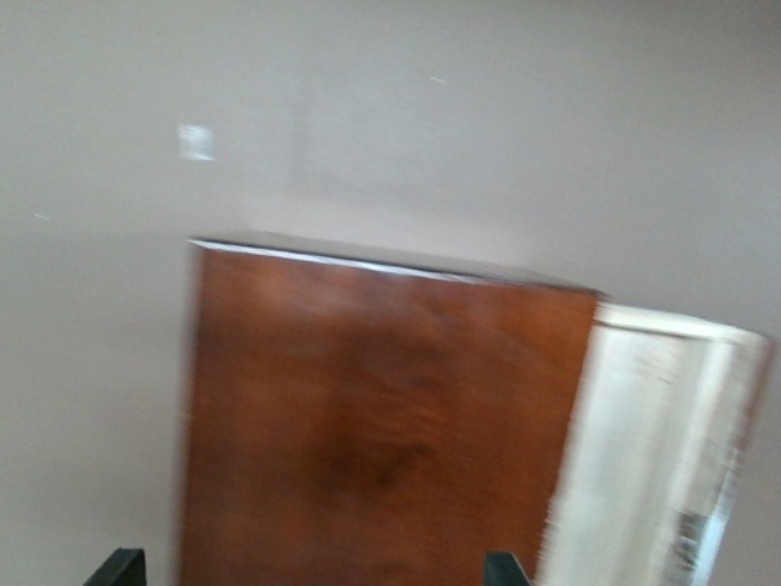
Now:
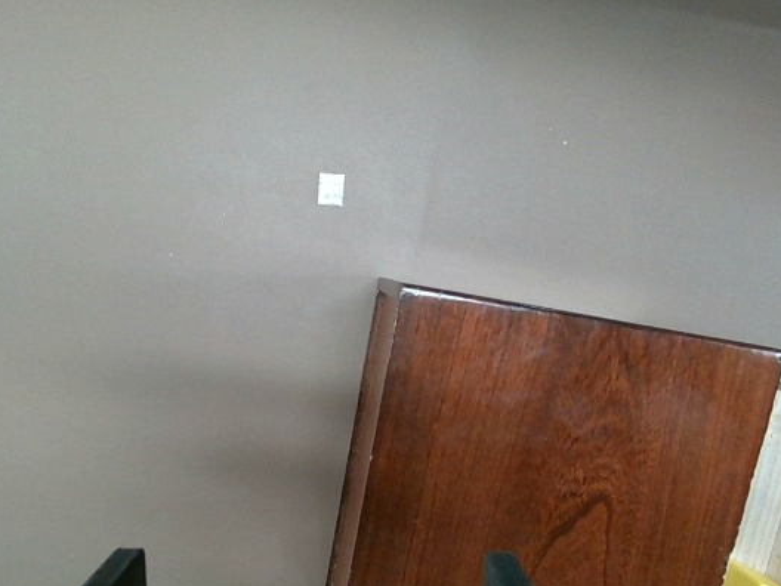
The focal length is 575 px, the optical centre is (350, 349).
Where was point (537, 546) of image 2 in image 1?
[359, 496]
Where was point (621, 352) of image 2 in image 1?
[431, 302]
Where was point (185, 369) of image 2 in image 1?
[69, 330]
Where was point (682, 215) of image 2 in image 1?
[566, 153]
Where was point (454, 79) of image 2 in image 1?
[317, 17]
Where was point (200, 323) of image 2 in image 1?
[79, 284]
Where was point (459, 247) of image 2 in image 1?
[333, 197]
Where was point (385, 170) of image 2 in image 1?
[251, 119]
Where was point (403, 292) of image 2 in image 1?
[200, 248]
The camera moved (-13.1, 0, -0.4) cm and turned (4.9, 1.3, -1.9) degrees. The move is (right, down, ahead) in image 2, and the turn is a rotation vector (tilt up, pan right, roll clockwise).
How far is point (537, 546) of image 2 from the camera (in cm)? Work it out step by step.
Same point in image 1: (359, 496)
Lens distortion: small
Corrected for the turn = (359, 496) rotated by (-4.9, -1.3, 1.9) degrees = (340, 550)
Shift in x = 340 − 537 = -197 px
Pixels from centre = 340 − 350 = -10 px
Depth = (focal length × move right − pixels from centre × move ahead) ÷ shift = (575 × (-13.1) − (-10) × (-0.4)) ÷ (-197) = (-7532.5 − 4) ÷ (-197) = -7536.5 ÷ (-197) = 38.3 cm
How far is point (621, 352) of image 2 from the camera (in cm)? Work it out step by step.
Same point in image 1: (431, 302)
Lens distortion: small
Corrected for the turn = (431, 302) rotated by (-4.9, -1.3, 1.9) degrees = (418, 354)
Shift in x = 418 − 621 = -203 px
Pixels from centre = 418 − 350 = 68 px
Depth = (focal length × move right − pixels from centre × move ahead) ÷ shift = (575 × (-13.1) − 68 × (-0.4)) ÷ (-203) = (-7532.5 − (-27.2)) ÷ (-203) = -7505.3 ÷ (-203) = 37.0 cm
